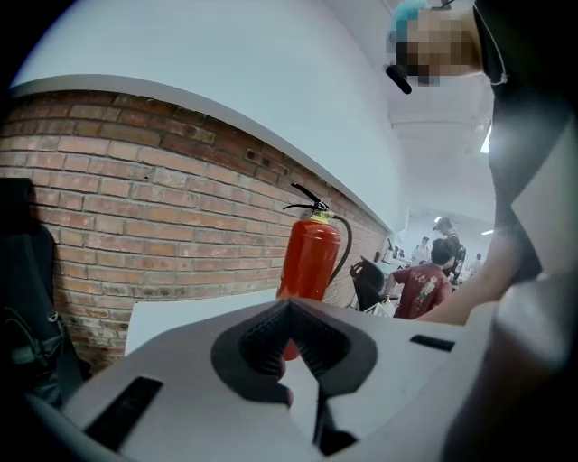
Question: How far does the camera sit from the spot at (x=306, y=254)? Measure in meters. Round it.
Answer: 0.32 meters

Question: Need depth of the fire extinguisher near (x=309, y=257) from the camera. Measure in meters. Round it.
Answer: 0.31 meters

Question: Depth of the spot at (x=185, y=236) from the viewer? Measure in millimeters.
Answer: 419 millimeters

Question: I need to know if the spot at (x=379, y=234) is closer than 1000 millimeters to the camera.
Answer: no

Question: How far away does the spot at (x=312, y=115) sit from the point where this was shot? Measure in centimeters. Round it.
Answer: 48 centimeters

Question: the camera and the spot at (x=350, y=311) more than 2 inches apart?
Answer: yes

